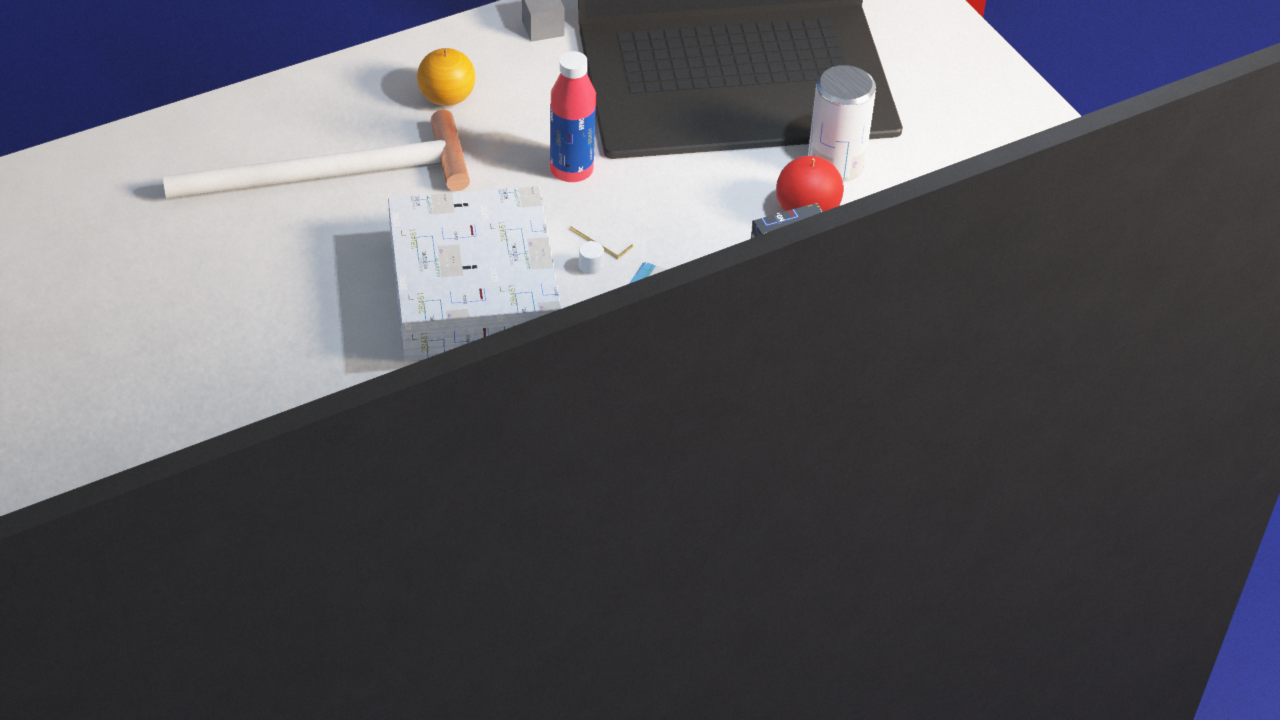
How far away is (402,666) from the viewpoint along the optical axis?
6.358 feet

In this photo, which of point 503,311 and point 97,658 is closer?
point 97,658

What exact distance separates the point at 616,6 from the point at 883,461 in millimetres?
851

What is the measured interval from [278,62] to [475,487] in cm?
225.9

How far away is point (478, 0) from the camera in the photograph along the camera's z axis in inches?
159.97

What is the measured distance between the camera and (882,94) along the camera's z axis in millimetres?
2664

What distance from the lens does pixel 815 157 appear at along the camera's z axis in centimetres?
250.6

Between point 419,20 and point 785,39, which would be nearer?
point 785,39

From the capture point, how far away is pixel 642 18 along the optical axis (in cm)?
274.2

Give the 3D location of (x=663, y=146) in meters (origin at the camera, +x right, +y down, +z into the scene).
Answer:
(0.027, -0.245, 2.590)

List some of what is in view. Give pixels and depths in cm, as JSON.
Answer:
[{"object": "block", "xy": [543, 19], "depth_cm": 270.7}, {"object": "can", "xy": [842, 118], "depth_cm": 250.4}]

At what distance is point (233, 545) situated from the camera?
5.620ft

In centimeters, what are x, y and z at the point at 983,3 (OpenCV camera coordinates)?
(60.8, -63.1, 400.2)

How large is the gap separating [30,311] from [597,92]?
0.70 m

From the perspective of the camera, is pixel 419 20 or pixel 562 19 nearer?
pixel 562 19

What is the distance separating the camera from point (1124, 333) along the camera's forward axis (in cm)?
216.7

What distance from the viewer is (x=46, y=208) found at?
250.6 cm

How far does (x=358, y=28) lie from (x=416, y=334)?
1.77 meters
